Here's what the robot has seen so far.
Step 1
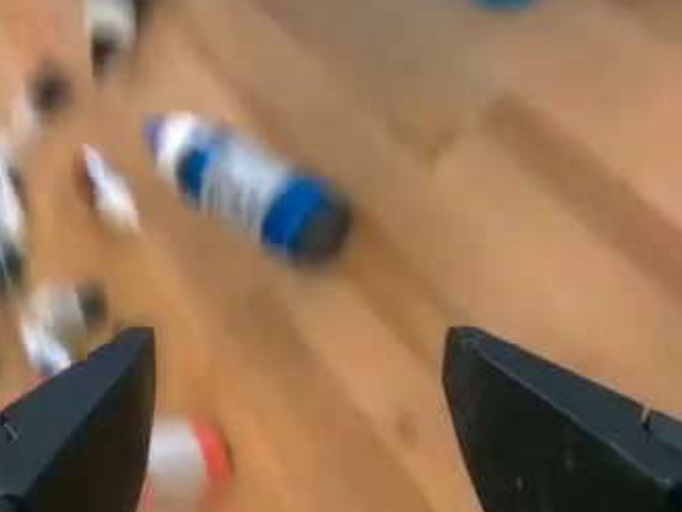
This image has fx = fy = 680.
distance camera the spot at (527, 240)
Roughly 26.5 cm.
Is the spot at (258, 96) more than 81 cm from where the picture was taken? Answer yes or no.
No.
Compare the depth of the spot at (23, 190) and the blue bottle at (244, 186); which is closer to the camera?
The blue bottle at (244, 186).
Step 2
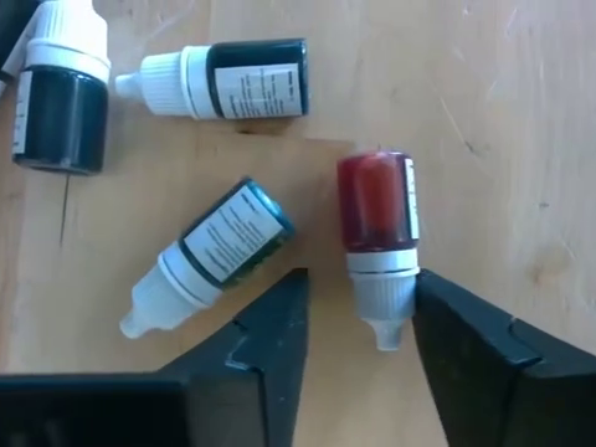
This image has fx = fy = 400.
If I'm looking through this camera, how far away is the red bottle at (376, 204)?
Roughly 9.1 cm.
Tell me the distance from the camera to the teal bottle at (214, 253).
Roughly 9.3 cm.
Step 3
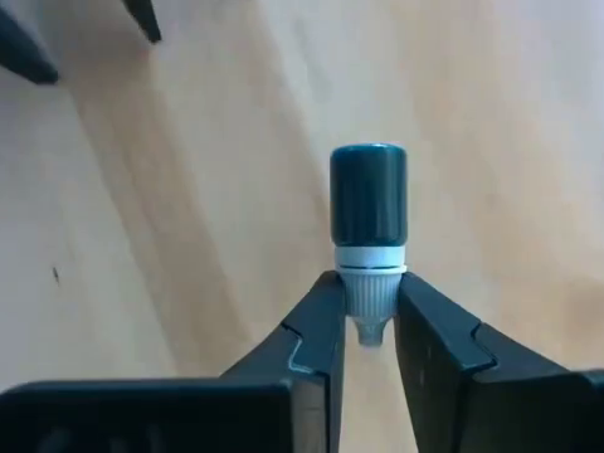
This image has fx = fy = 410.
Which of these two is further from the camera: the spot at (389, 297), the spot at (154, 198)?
The spot at (154, 198).
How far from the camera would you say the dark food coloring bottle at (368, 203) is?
Roughly 9.2 cm.
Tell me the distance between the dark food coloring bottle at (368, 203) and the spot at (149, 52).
Roughly 10.1 cm.
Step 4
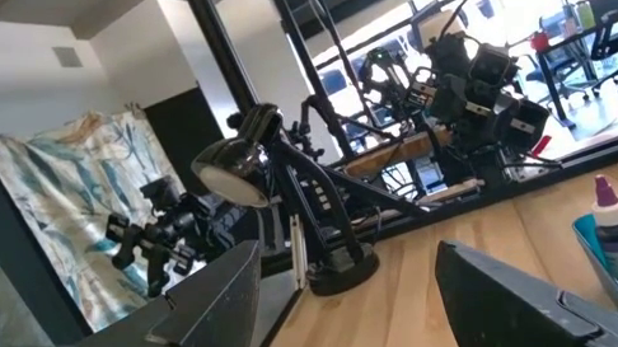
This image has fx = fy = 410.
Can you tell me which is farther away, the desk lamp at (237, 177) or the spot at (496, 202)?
The spot at (496, 202).
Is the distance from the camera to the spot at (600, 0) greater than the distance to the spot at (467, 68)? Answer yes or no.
Yes.
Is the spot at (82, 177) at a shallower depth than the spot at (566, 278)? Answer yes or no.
No.
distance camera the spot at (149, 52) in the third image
Roughly 14.5 cm.
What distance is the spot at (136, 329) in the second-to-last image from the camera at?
Roughly 14.0 cm.
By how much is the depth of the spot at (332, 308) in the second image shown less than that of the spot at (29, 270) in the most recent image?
218.5 cm.
